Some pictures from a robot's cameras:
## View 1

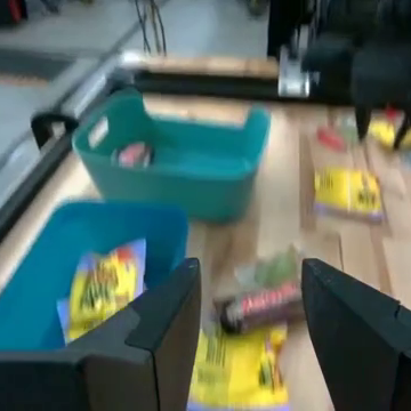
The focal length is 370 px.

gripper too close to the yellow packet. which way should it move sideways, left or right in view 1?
Left
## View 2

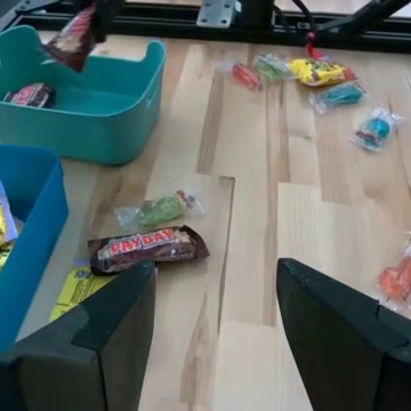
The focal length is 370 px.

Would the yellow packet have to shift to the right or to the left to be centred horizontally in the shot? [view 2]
Right
